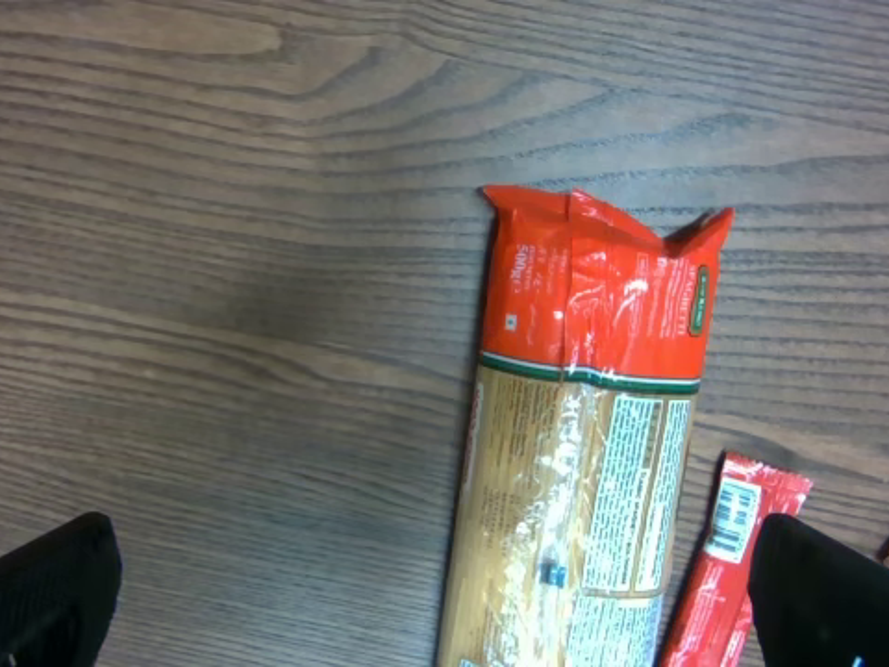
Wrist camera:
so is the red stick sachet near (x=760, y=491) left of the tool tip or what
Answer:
no
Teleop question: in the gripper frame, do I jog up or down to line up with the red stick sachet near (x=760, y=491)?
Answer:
down
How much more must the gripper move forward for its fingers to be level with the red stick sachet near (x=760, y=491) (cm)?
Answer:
12.0
